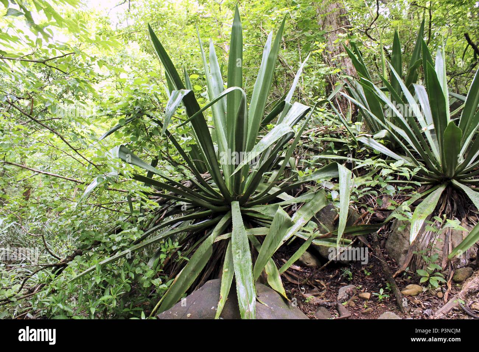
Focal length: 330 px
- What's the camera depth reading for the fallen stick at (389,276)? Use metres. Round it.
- 1.9 m.
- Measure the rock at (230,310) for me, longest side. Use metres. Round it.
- 0.7 m.
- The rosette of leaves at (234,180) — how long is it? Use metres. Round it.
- 1.9 m.
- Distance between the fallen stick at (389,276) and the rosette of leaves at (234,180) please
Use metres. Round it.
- 1.1 m.
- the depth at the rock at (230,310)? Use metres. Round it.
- 1.6 m.
